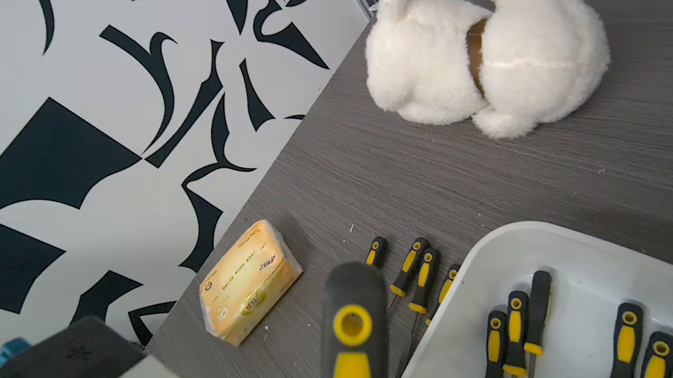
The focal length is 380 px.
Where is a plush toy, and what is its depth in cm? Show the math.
Position in the image: (507, 69)
Endpoints: (368, 71), (605, 35)
Span in pixels = sqrt((605 - 368)^2 + (71 - 35)^2) = 240 px
Real span: about 22.1 cm
Depth = focal length * real span / span in pixels = 380 * 22.1 / 240 = 35.0 cm
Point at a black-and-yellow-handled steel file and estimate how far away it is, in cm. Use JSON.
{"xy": [628, 315], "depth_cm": 27.0}
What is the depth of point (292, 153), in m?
0.660
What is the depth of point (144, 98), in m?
0.577
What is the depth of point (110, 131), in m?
0.562
